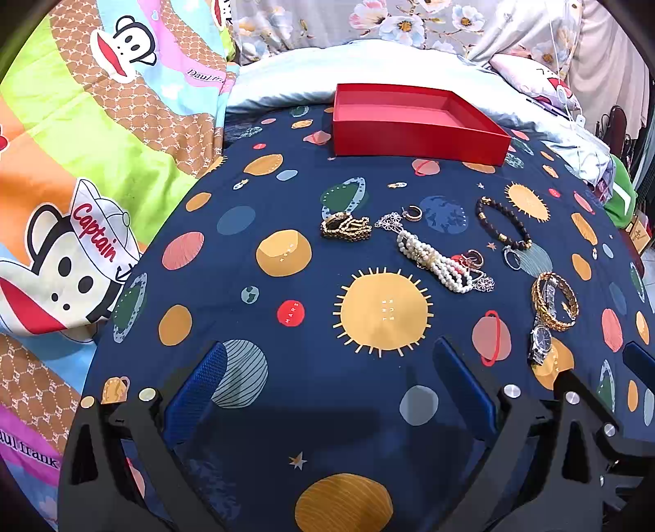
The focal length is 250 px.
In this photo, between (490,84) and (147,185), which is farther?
(490,84)

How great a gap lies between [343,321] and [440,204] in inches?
6.14

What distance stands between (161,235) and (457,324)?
0.295 metres

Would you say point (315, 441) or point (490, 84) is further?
point (490, 84)

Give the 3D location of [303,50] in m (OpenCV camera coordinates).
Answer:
(-0.108, -0.960, 0.813)

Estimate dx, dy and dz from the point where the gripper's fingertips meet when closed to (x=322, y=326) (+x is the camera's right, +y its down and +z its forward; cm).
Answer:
(-0.3, 0.5, 3.2)

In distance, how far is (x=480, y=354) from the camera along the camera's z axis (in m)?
0.139

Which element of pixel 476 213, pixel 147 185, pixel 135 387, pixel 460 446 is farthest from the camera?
pixel 147 185

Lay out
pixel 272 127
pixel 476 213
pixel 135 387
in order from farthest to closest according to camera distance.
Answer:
1. pixel 272 127
2. pixel 476 213
3. pixel 135 387

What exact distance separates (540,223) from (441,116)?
11.79 inches

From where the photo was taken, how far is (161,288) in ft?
0.620

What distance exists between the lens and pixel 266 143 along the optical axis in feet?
1.127

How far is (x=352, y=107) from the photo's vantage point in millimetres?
413

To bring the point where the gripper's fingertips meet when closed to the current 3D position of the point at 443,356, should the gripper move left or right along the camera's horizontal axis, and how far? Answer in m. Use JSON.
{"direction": "right", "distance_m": 0.052}

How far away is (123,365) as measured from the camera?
0.144m

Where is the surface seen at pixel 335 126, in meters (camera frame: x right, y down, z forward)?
(0.009, -0.161, 0.259)

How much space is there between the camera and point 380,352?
148 millimetres

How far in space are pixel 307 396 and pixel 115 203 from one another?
1.045 feet

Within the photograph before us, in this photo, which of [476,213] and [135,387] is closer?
[135,387]

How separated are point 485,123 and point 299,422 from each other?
43.8cm

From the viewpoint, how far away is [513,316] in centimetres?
15.1

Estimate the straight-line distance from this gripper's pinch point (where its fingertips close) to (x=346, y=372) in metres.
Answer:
0.033

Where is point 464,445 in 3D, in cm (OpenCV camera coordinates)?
(8.1, 10.6, 10.5)

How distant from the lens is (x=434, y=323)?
0.515ft

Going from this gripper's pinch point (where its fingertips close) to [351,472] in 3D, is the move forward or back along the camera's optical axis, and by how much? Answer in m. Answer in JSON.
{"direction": "back", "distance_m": 0.026}

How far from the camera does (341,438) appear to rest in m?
0.118

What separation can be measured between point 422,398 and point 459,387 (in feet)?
0.181
